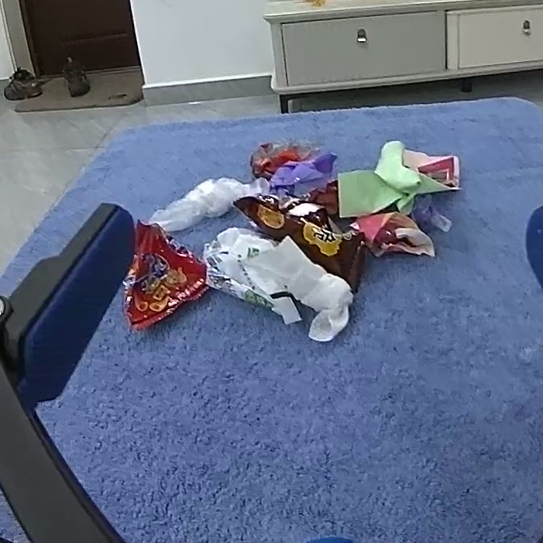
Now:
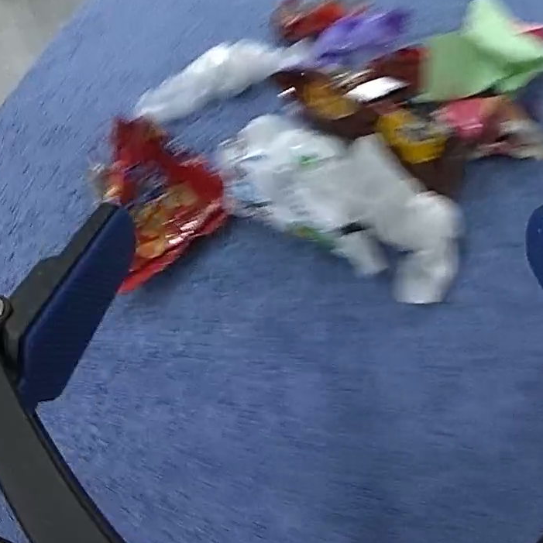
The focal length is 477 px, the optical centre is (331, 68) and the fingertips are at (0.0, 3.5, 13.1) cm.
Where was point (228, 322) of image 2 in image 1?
[202, 351]
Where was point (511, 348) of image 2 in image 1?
[387, 375]
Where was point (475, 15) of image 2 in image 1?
[383, 157]
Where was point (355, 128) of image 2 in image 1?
[284, 233]
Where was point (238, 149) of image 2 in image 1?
[214, 247]
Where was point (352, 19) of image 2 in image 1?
[299, 162]
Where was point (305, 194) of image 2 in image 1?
[252, 273]
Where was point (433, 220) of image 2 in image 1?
[333, 291]
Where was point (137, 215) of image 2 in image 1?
[148, 286]
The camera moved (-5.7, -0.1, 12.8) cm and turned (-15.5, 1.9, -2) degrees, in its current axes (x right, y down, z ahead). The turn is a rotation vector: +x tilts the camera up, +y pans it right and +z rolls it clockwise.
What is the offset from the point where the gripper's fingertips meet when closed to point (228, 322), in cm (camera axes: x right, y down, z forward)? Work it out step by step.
In image 1: (202, 351)
Lens distortion: too large to triangulate
Estimated depth ~ 18.3 cm
Right of the camera ~ -4.5 cm
Down from the camera ~ 11.1 cm
Offset = (right, down, depth) - fingertips = (-4.5, 11.1, 18.3) - (0.0, 3.5, 13.1) = (-4.5, 7.6, 5.2) cm
Would the fingertips close on that exact spot? no
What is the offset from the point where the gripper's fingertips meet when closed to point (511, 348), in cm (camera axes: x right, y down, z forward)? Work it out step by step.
In image 1: (387, 375)
Lens distortion: too large to triangulate
Estimated depth ~ 16.4 cm
Right of the camera ~ 7.6 cm
Down from the camera ~ 11.8 cm
Offset = (right, down, depth) - fingertips = (7.6, 11.8, 16.4) - (0.0, 3.5, 13.1) = (7.6, 8.3, 3.3) cm
Would the fingertips close on that exact spot? no
